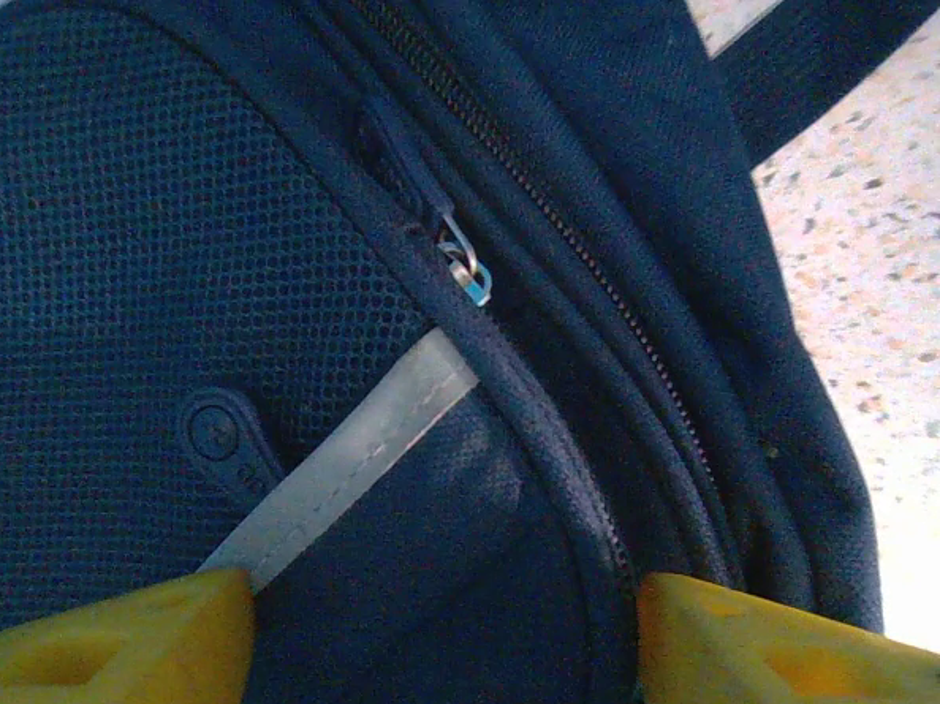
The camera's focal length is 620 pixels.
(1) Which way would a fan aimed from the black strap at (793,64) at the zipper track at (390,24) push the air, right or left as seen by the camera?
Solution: left
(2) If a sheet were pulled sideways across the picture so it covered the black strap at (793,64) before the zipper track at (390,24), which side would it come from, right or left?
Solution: right
